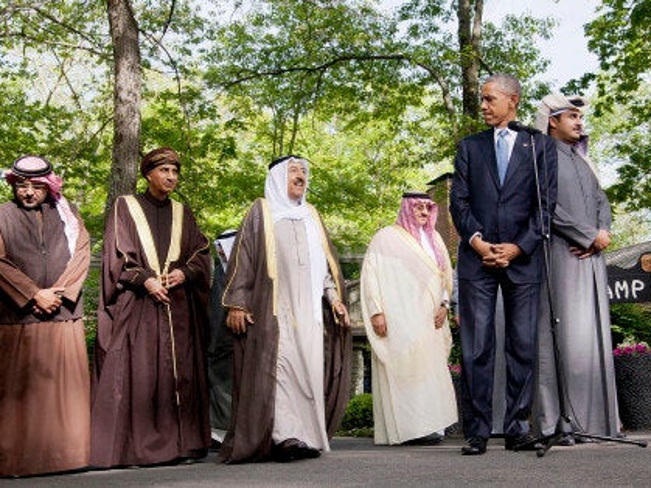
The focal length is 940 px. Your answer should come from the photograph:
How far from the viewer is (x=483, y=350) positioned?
5.60m

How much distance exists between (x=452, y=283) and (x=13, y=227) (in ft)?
13.2

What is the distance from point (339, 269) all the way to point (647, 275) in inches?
151

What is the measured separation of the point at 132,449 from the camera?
6038 millimetres

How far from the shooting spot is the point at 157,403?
619cm

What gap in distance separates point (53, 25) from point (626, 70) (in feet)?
36.5

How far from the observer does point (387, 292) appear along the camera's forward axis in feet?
26.8

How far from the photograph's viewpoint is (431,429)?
779 cm

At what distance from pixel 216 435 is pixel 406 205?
2679 millimetres

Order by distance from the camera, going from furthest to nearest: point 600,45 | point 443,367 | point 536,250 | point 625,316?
point 600,45, point 625,316, point 443,367, point 536,250

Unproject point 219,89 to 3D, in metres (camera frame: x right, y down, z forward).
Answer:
(-1.93, -2.82, 17.02)

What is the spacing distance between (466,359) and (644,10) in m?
9.39

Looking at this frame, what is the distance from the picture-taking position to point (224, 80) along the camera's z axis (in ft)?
55.5

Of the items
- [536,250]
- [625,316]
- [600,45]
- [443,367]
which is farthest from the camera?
[600,45]

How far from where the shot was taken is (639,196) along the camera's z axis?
16951 mm

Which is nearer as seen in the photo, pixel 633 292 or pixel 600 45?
pixel 633 292

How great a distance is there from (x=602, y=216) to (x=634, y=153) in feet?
39.0

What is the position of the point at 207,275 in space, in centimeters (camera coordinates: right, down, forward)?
(-84, 23, 663)

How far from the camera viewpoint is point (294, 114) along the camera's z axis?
18193mm

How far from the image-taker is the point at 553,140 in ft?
19.5

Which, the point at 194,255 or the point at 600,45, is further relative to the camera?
the point at 600,45

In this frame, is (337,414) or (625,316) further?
(625,316)

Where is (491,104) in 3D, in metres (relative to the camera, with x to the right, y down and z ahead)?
(1.03, -0.86, 5.84)
